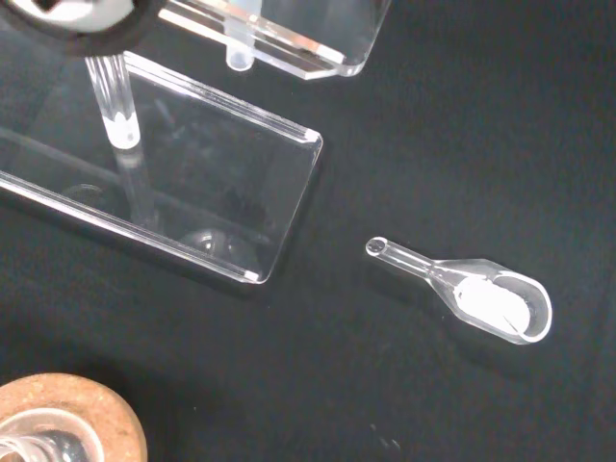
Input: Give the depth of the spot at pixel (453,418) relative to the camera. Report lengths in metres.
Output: 0.306 metres
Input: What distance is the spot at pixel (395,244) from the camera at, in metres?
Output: 0.326 metres
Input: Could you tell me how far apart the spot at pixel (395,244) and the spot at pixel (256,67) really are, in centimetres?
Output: 13.2 centimetres
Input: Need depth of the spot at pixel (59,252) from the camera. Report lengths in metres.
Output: 0.295 metres
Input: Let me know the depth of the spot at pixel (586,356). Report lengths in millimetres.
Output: 330 millimetres
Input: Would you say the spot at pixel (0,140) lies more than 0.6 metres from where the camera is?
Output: no
